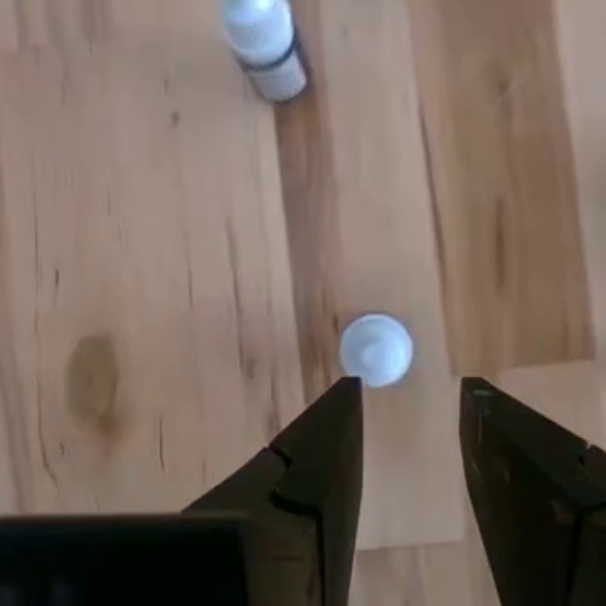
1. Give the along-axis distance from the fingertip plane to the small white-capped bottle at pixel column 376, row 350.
Approximately 16 mm.
